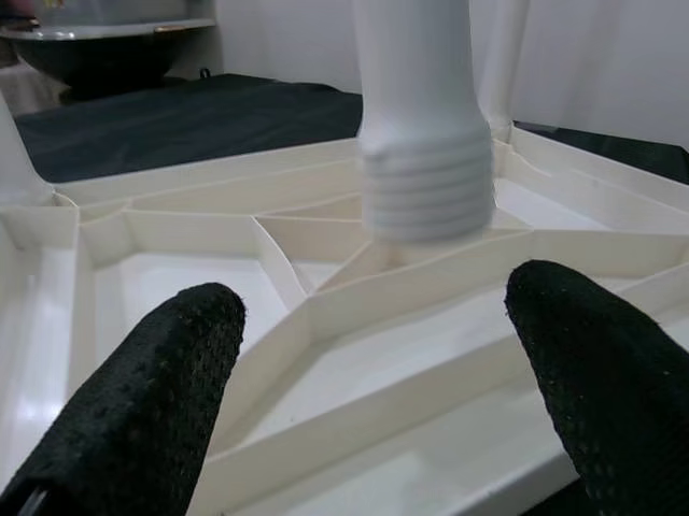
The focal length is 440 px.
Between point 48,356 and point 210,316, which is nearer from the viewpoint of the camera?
point 210,316

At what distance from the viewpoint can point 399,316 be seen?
237 mm

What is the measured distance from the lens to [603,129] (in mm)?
565

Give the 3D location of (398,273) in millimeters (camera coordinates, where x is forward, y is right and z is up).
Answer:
(226, 24, -10)

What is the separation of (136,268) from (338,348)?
0.156 metres

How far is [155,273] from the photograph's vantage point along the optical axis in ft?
0.915

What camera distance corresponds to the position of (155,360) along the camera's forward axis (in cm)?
6.5

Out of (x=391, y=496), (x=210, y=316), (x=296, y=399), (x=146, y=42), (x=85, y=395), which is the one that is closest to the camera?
(x=85, y=395)

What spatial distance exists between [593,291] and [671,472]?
3.1 centimetres

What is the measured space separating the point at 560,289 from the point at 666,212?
291 mm

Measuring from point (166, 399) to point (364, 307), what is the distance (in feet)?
0.541

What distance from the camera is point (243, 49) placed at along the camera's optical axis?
0.881 m

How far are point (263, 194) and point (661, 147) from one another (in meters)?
0.461

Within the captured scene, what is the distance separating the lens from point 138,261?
291 mm

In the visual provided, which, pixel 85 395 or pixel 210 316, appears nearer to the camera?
pixel 85 395

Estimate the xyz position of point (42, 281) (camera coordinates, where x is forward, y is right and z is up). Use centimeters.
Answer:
(26.8, -19.1, -1.6)

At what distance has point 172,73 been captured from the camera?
975mm

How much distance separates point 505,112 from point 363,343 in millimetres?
350

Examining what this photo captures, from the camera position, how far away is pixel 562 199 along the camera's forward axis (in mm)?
358

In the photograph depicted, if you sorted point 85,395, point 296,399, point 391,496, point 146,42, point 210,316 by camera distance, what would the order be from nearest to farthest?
1. point 85,395
2. point 210,316
3. point 391,496
4. point 296,399
5. point 146,42

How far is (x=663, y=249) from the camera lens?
0.847ft

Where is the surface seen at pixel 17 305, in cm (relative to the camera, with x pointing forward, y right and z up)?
(24.7, -19.0, -2.9)

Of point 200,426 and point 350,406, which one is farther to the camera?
point 350,406
